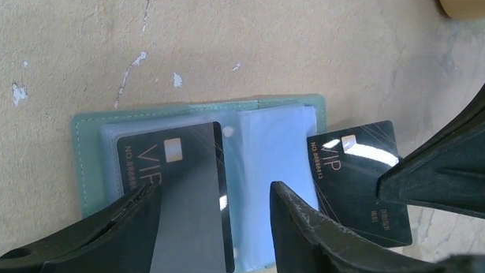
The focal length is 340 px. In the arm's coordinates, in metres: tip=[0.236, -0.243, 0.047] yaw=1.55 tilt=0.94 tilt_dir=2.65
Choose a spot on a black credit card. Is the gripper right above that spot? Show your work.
Black credit card: pixel (171, 158)
Spot straight below the gripper: (190, 181)
Offset right in the picture ≈ -0.009 m
Offset up in the picture ≈ 0.012 m
Picture right, in the arm's axes = (cos(yaw), sin(yaw)) = (cos(1.55), sin(1.55)) = (0.021, 1.000)
Picture up, in the arm's axes = (-sin(yaw), cos(yaw)) = (-1.000, 0.021)
Move = offset right × picture right + offset up × picture up = -0.009 × (0.021, 1.000) + 0.012 × (-1.000, 0.021) = (-0.012, -0.009) m
Target = tip + move = (0.236, -0.243) + (-0.012, -0.009) = (0.224, -0.252) m
Distance to move = √((-0.012)² + (-0.009)²) = 0.015 m
Lined up (within 0.02 m)? 0.015 < 0.02, so yes
